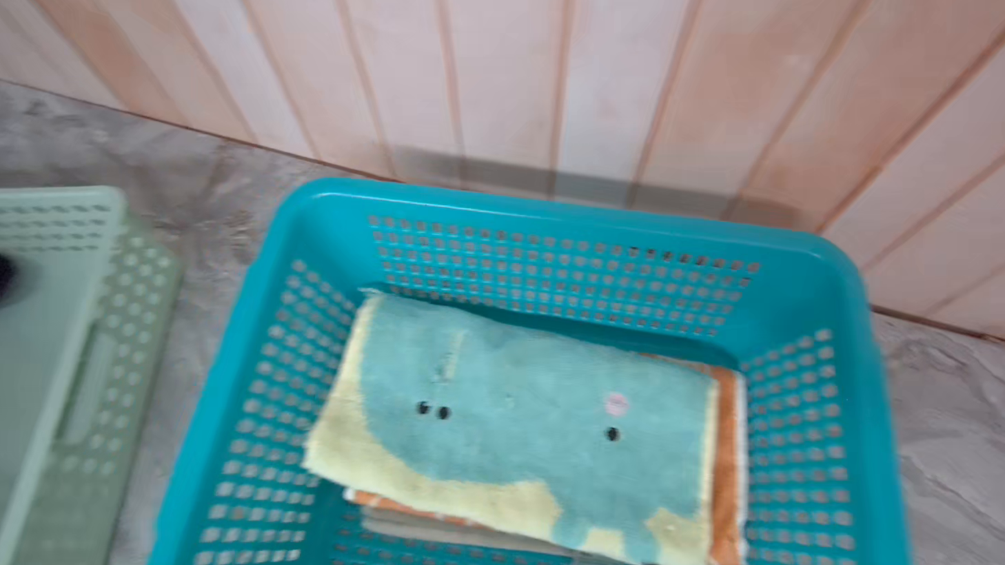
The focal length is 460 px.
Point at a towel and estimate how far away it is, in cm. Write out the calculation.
Position in the image: (542, 435)
Edge pixels: (333, 383), (712, 479)
Size in the image = sqrt((712 - 333)^2 + (479 - 383)^2) = 391 px
Actual size: about 24.8 cm
Depth = focal length * actual size / size in the image = 460 * 24.8 / 391 = 29.2 cm
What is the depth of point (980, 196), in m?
0.279
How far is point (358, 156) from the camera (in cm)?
41.0
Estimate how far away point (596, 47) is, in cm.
26.8
